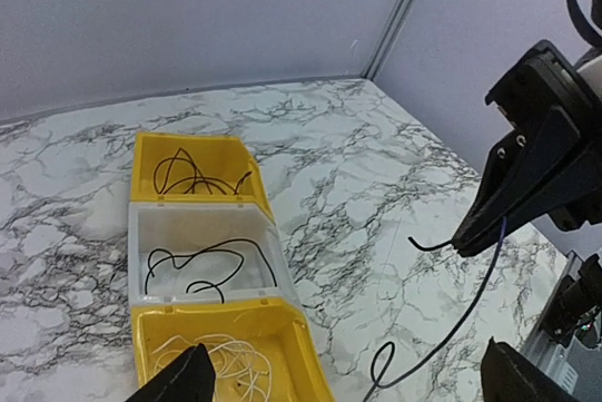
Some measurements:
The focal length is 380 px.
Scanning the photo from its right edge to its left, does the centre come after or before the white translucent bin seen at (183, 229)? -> before
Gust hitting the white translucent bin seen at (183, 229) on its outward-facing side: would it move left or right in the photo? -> right
